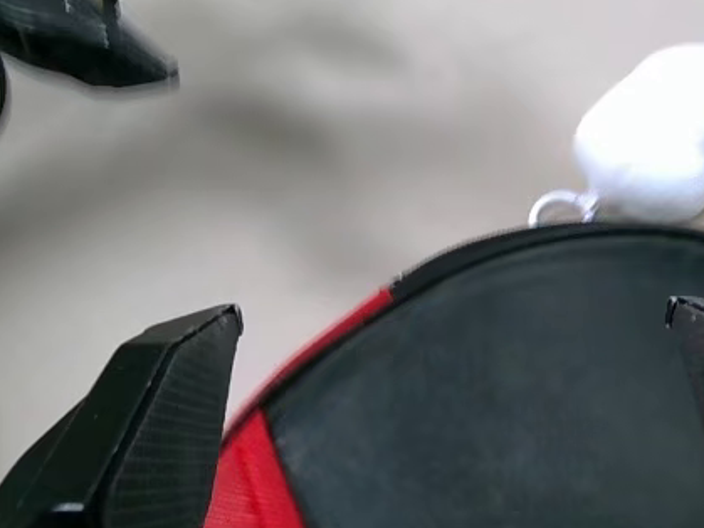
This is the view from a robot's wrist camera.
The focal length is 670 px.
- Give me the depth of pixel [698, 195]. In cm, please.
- about 22.0 cm
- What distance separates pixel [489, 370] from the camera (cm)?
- about 19.7 cm
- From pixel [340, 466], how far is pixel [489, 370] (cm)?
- about 5.2 cm
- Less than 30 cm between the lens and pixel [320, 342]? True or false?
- true
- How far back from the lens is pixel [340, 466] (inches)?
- about 7.4 in
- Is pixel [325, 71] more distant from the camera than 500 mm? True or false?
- false
